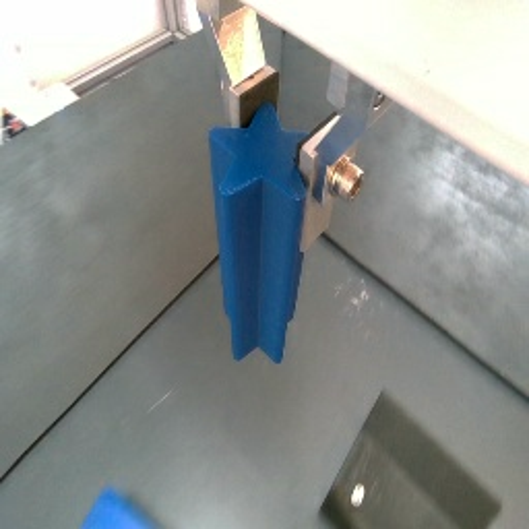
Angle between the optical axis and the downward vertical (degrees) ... 40
